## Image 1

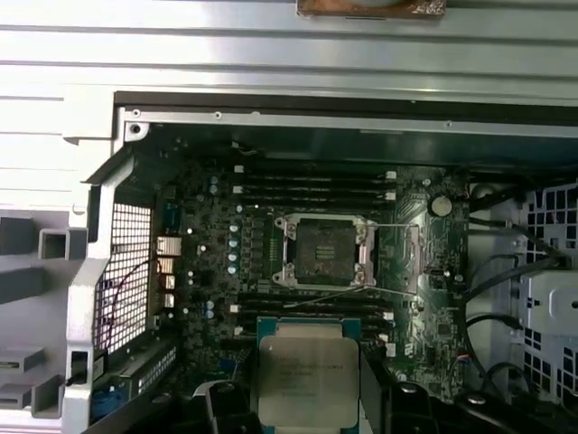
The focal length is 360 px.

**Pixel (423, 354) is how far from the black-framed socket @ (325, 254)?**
I get 0.140 meters.

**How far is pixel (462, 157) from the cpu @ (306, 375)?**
~0.254 meters

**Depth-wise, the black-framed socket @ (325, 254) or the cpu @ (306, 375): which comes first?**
Should be the cpu.

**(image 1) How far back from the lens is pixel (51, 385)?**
Maybe 0.354 meters.

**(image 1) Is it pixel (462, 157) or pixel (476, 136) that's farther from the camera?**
Pixel (462, 157) is the farther one.

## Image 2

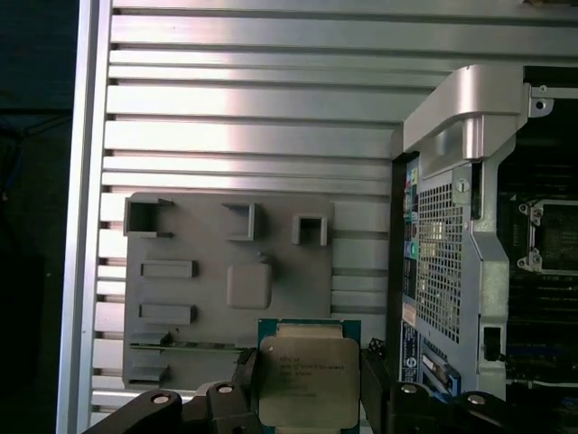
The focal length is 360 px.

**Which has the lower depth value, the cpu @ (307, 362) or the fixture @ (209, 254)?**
The cpu is in front.

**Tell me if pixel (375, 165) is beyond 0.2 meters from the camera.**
Yes

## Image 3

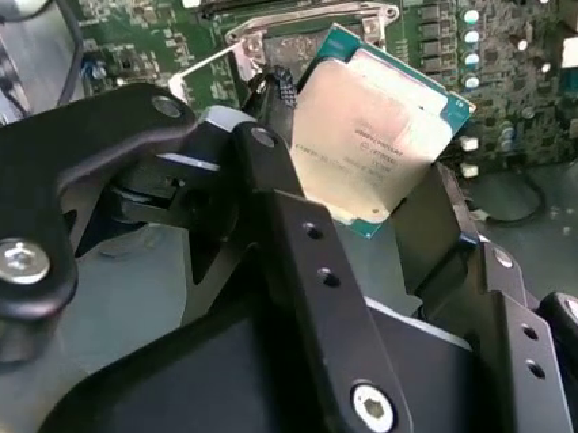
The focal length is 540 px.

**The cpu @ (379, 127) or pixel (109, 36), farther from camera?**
Pixel (109, 36) is the farther one.

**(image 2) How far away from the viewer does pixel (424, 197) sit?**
Roughly 0.311 meters from the viewpoint.

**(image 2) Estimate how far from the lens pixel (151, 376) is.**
It's about 0.353 meters away.

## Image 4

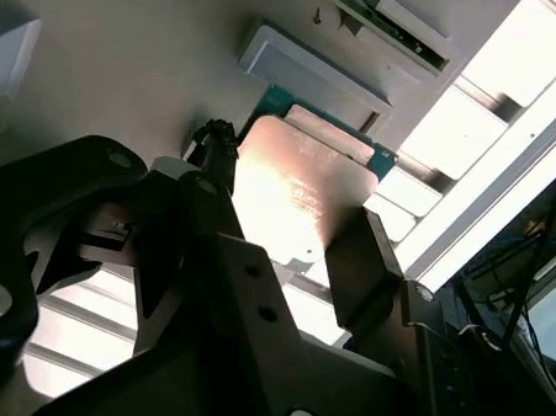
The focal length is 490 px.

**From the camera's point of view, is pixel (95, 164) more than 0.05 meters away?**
Yes

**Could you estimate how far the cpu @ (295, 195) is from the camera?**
0.150 meters, roughly.

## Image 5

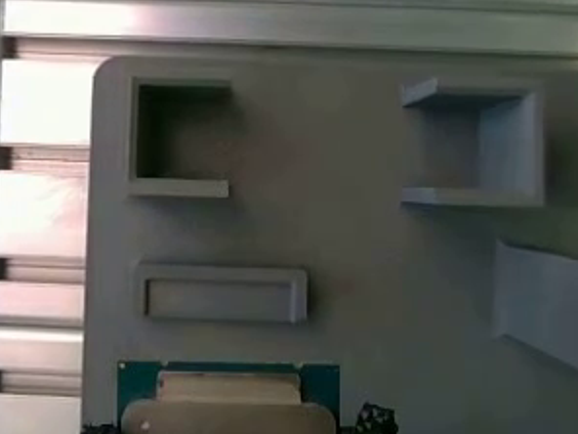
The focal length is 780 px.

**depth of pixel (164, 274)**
About 0.257 meters.

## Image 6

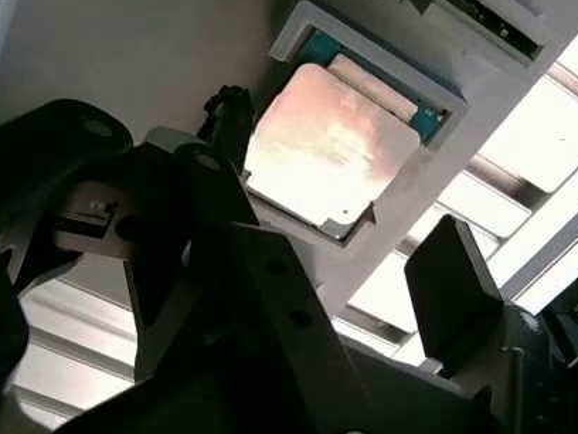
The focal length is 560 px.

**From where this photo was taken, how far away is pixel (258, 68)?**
Close to 0.167 meters.

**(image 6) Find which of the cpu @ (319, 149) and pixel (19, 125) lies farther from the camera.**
The cpu @ (319, 149) is more distant.

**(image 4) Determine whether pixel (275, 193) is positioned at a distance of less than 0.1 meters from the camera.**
No

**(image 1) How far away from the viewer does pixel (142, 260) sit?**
That's 0.312 meters.

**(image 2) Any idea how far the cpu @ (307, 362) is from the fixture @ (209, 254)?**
Just about 0.245 meters.

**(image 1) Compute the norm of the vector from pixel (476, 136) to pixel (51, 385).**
roughly 0.436 meters

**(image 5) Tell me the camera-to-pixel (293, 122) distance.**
Looks like 0.271 meters.

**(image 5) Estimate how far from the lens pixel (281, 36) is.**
I'd estimate 0.274 meters.

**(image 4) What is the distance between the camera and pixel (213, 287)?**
Roughly 0.084 meters from the viewpoint.

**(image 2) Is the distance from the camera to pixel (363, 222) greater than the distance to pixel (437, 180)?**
Yes

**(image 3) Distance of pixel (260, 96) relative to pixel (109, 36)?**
Just about 0.216 meters.

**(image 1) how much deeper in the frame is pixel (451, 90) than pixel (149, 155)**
It's 0.126 meters deeper.

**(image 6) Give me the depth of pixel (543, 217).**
Somewhere near 0.202 meters.

